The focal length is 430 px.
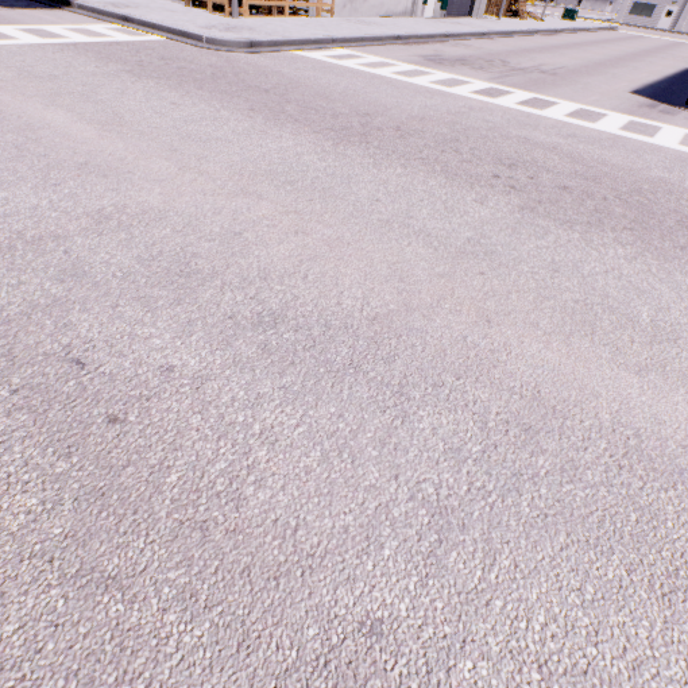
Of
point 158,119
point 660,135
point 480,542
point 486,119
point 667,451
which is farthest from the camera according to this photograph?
point 660,135

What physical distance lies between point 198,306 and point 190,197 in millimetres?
2415

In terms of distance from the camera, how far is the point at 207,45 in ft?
46.7

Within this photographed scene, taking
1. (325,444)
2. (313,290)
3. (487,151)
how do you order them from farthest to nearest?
1. (487,151)
2. (313,290)
3. (325,444)

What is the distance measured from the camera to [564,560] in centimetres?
246

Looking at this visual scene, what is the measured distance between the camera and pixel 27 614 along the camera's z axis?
6.38 feet

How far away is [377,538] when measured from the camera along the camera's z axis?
2425 millimetres

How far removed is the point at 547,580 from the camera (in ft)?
7.73

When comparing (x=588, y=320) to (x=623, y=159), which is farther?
(x=623, y=159)

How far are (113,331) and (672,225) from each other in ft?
25.4

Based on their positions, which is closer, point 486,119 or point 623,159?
point 623,159

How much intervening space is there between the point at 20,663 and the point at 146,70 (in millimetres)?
12637

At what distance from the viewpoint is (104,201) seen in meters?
5.28

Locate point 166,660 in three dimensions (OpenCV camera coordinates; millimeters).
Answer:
(-806, 1440, 1872)

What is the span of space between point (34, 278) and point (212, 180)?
2945 mm

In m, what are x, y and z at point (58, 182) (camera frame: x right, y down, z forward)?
(-3.63, -2.04, 5.54)

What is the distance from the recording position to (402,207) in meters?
6.14

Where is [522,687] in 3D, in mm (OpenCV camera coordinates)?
(836, 1611, 1956)

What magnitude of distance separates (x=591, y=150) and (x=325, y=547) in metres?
10.5

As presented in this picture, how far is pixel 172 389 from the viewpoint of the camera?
3113 millimetres

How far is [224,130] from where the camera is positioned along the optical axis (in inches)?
312

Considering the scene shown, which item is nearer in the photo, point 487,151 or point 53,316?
point 53,316

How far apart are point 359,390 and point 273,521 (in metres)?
1.22
